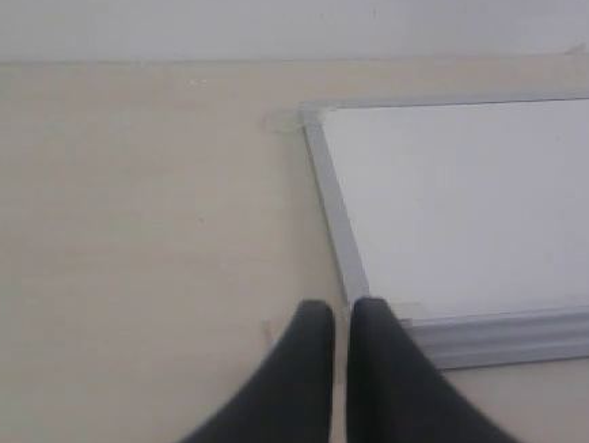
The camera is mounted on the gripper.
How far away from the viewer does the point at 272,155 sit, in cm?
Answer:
52.7 cm.
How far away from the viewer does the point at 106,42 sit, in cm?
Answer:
65.2 cm.
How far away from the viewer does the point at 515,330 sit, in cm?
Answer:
36.6 cm.
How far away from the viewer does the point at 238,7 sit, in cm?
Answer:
63.8 cm.
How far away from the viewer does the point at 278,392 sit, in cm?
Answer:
9.0 cm.
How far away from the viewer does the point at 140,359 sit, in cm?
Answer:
36.1 cm.
